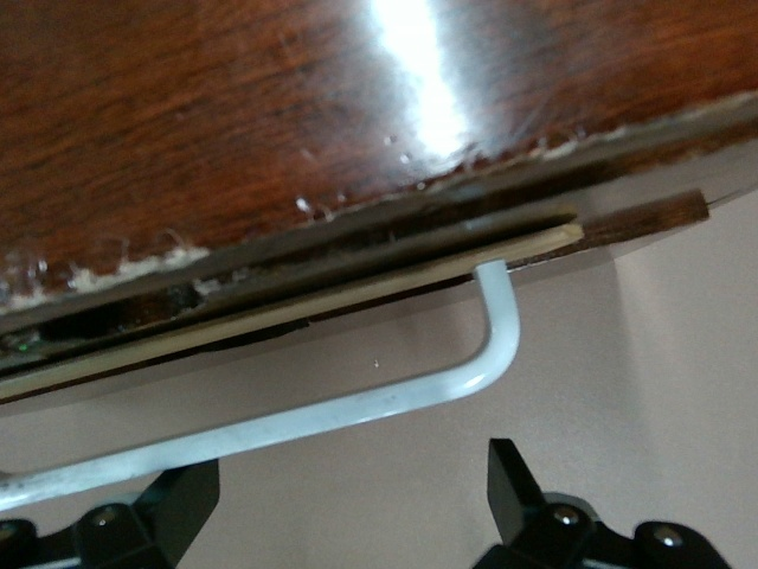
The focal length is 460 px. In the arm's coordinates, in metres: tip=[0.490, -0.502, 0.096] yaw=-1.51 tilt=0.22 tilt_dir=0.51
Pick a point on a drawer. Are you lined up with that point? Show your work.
Drawer: pixel (296, 311)
Where the gripper would land: (383, 414)
Offset right in the picture ≈ -0.004 m
Offset up in the picture ≈ 0.051 m
Picture right, in the arm's axes = (cos(yaw), sin(yaw)) = (cos(-1.51), sin(-1.51)) = (0.061, -0.998)
Picture up, in the arm's axes = (-sin(yaw), cos(yaw)) = (0.998, 0.061)
Move = offset right × picture right + offset up × picture up = -0.004 × (0.061, -0.998) + 0.051 × (0.998, 0.061) = (0.051, 0.007) m
New position = tip + move = (0.490, -0.502) + (0.051, 0.007) = (0.541, -0.495) m
Distance to move = √(0.051² + 0.007²) = 0.051 m
Lined up (within 0.02 m)? 0.051 ≥ 0.02, so no
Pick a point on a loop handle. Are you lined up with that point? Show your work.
Loop handle: pixel (354, 408)
Where the gripper would land: (383, 414)
Offset right in the picture ≈ 0.009 m, ignoring height (the point only appears left of the landing spot because of the viewpoint)
Offset up in the picture ≈ 0.027 m
Picture right, in the arm's axes = (cos(yaw), sin(yaw)) = (cos(-1.51), sin(-1.51)) = (0.061, -0.998)
Picture up, in the arm's axes = (-sin(yaw), cos(yaw)) = (0.998, 0.061)
Move = offset right × picture right + offset up × picture up = 0.009 × (0.061, -0.998) + 0.027 × (0.998, 0.061) = (0.027, -0.007) m
New position = tip + move = (0.490, -0.502) + (0.027, -0.007) = (0.517, -0.509) m
Distance to move = √(0.027² + (-0.007)²) = 0.028 m
Lined up (within 0.02 m)? 0.028 ≥ 0.02, so no
